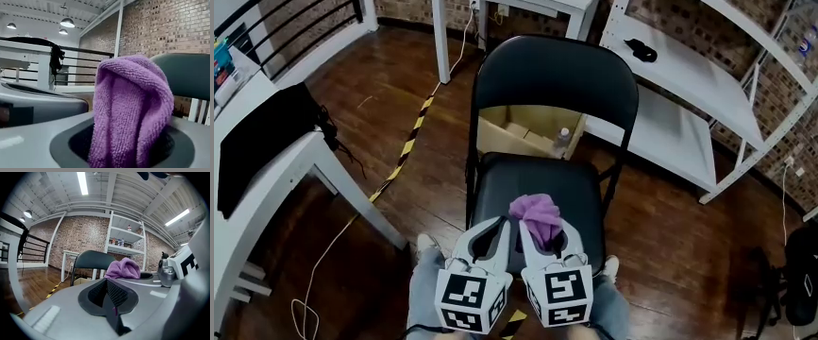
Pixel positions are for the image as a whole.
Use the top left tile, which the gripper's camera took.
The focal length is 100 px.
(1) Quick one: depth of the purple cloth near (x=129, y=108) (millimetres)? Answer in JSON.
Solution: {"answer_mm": 71}
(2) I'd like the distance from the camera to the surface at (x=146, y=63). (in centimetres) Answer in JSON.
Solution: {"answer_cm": 7.8}
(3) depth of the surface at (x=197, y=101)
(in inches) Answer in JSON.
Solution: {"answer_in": 25.0}
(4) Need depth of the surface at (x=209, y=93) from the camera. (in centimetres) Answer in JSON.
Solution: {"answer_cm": 24.3}
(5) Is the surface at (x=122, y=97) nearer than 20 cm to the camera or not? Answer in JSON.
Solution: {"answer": true}
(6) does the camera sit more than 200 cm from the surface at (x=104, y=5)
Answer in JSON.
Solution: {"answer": true}
